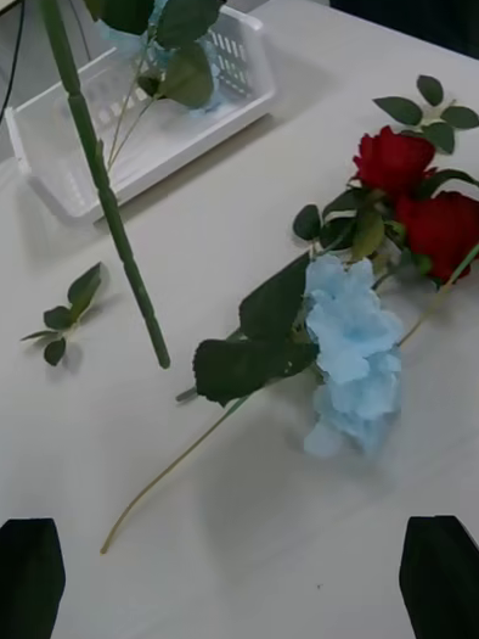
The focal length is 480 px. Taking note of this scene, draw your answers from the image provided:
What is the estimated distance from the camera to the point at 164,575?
364mm

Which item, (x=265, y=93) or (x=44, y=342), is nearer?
(x=44, y=342)

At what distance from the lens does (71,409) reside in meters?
0.487

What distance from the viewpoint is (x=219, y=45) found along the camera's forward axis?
0.710 meters

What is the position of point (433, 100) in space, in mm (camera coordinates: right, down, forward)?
(226, -256, 551)

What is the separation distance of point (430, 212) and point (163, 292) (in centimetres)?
28.9

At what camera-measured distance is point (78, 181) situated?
736 millimetres

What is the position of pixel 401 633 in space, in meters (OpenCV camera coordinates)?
(0.097, 0.189, 0.299)

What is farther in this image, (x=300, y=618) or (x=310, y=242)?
(x=310, y=242)

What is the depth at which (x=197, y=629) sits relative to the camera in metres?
0.337

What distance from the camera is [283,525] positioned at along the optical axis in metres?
0.356

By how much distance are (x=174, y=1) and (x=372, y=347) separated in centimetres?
56.3

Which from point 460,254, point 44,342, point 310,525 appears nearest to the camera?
point 310,525

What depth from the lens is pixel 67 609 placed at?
1.225 feet

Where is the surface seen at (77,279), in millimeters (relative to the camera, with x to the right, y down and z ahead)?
(-211, -52, 610)

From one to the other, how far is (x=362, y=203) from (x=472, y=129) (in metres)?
0.185

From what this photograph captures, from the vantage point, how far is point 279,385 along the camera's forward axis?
423mm

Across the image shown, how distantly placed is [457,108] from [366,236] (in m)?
0.218

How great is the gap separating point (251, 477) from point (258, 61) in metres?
0.534

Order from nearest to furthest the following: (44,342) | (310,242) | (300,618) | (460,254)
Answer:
(300,618) < (460,254) < (310,242) < (44,342)

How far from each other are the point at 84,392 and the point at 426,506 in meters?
0.333

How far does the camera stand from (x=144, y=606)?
0.356 m
